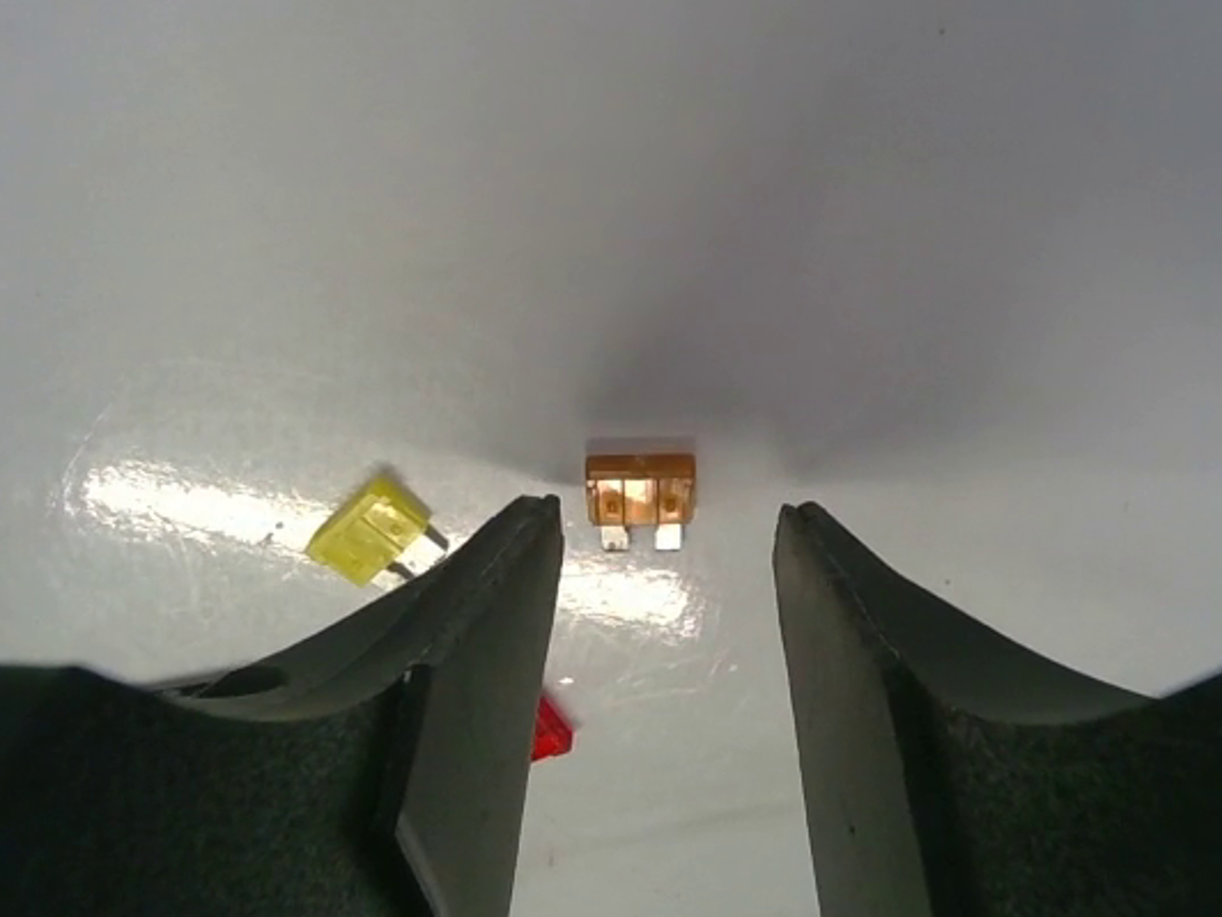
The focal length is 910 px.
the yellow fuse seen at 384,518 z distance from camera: 6in
